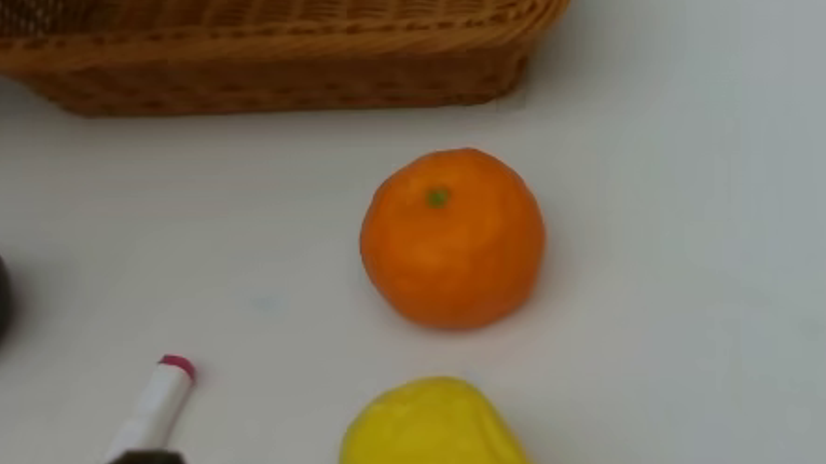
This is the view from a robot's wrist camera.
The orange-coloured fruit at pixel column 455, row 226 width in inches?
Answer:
2.7
